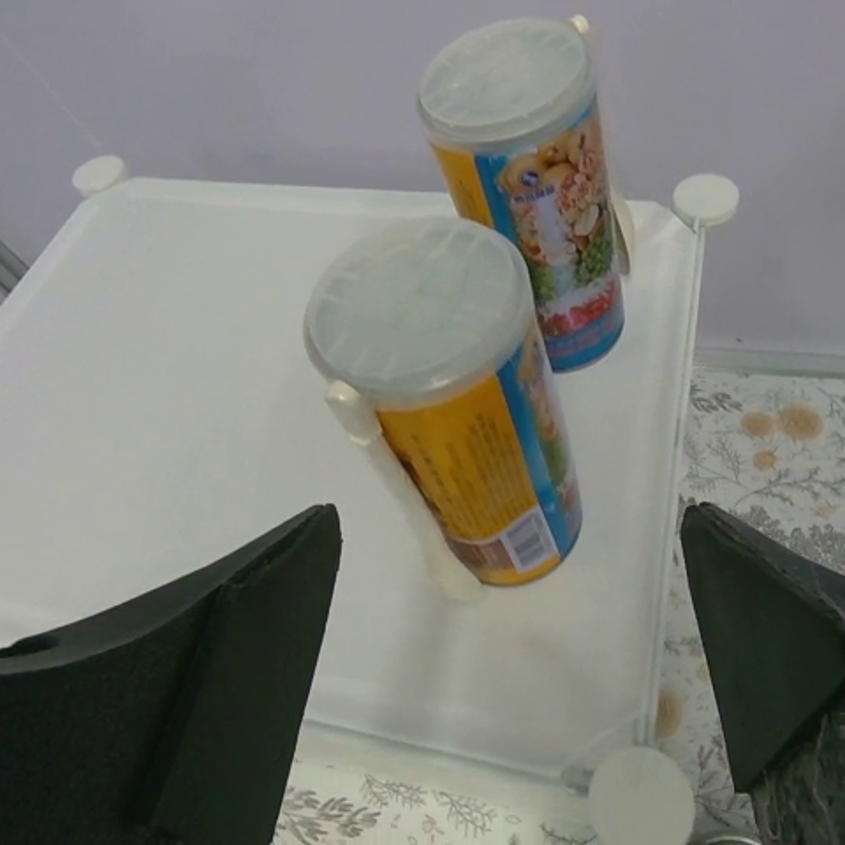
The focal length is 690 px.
Q: If you flipped this picture across its vertical axis, on which side of the round white corner knob at (706, 201) would the can at (506, 95) be: left or right?
A) left
B) right
A: B)
Q: Seen from the camera, does reaching the can at (506, 95) from its right put the hand between the round white corner knob at (706, 201) and the can at (506, 95)?
A) yes
B) no
A: A)
